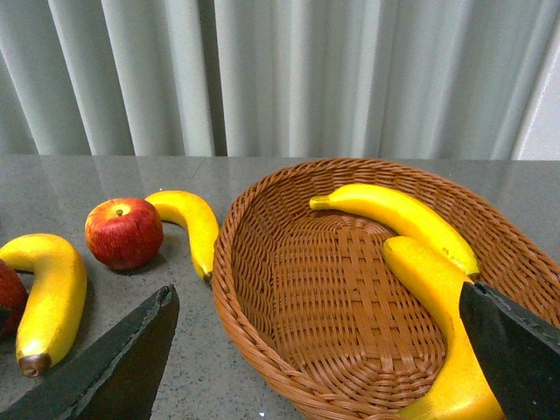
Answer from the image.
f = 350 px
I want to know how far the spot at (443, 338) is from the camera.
26.7 cm
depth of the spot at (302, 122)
62.8 cm
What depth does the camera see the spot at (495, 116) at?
61.5 cm
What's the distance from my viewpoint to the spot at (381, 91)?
60.6 cm
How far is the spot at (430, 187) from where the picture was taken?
39.5 cm
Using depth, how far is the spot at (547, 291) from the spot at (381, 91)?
44.7 cm
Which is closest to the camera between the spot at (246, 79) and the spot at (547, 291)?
The spot at (547, 291)
